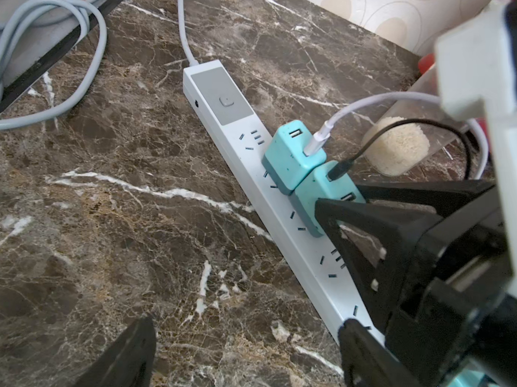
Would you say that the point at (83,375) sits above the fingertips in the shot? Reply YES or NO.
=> NO.
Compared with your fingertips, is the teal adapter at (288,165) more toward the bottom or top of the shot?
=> Top.
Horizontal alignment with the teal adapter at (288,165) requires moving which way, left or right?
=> right
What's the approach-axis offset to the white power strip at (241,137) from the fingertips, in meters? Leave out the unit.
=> 0.170
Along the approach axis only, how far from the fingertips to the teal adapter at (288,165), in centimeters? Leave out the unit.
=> 12.0
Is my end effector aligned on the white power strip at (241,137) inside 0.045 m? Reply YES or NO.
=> YES.
